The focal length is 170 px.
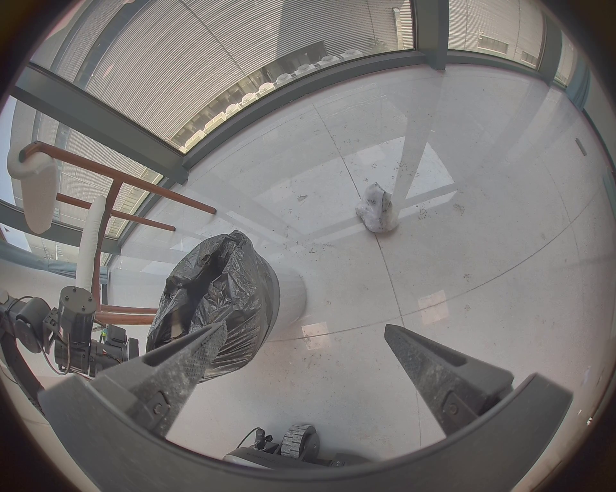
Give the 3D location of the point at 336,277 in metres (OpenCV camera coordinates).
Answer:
(0.074, 0.078, 0.412)

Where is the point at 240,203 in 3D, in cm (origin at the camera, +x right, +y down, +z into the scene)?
(-24.1, -15.8, 56.9)

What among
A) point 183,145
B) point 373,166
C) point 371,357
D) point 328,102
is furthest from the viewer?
point 183,145

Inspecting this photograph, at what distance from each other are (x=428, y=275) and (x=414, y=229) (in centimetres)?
11.5

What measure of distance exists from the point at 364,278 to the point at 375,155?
350mm

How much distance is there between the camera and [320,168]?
1.581 ft

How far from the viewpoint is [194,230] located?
0.65 metres

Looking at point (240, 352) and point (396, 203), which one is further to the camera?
point (396, 203)

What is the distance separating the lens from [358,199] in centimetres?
42.6

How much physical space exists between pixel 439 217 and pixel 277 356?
57.9 cm

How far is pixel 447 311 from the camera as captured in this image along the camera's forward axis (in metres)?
0.30

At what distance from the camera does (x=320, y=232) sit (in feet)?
1.47

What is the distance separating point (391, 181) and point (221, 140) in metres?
0.78

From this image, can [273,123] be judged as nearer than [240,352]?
No

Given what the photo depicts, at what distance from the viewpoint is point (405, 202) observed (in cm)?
38.2

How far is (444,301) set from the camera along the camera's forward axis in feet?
1.02

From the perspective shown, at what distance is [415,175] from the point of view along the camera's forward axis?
0.38 metres

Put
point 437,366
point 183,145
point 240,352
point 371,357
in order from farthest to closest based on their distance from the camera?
1. point 183,145
2. point 371,357
3. point 240,352
4. point 437,366

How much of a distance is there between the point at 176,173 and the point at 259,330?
93.0 centimetres

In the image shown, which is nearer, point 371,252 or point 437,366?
point 437,366

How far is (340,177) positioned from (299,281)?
31.5cm

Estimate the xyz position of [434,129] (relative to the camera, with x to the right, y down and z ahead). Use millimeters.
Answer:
(403, -369, 372)

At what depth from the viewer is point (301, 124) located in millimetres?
544
